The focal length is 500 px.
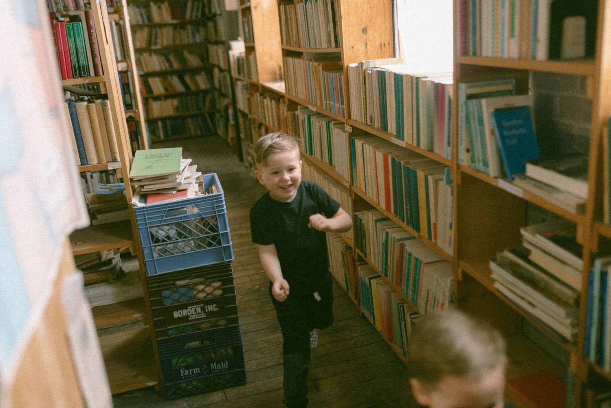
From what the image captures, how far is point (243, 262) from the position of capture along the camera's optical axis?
3846 millimetres

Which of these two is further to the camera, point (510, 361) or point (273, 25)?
point (273, 25)

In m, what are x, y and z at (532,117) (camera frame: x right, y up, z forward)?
(0.71, 0.27, 1.57)

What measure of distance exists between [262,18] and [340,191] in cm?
288

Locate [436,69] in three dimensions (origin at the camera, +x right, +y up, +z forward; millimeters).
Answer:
(585, 596, 2246)

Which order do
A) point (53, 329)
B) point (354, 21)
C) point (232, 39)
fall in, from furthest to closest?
1. point (232, 39)
2. point (354, 21)
3. point (53, 329)

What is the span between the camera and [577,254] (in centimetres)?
131

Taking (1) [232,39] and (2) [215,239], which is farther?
(1) [232,39]

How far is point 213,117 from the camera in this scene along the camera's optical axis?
9.11 metres

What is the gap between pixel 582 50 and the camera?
128cm

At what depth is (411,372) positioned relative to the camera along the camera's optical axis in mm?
1297

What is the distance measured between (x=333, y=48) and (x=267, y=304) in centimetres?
161

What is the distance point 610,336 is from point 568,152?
645 mm

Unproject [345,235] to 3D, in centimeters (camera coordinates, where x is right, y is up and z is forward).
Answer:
(25, -19, 311)

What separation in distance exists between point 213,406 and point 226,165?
4.92 m

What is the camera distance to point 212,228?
225cm

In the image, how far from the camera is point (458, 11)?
64.9 inches

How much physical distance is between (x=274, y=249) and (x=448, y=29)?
4.52 feet

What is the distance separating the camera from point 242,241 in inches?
168

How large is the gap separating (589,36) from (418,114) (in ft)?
2.62

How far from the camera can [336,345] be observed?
2719 millimetres

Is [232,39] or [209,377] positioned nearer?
[209,377]

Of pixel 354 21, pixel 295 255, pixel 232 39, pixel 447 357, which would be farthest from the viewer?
pixel 232 39
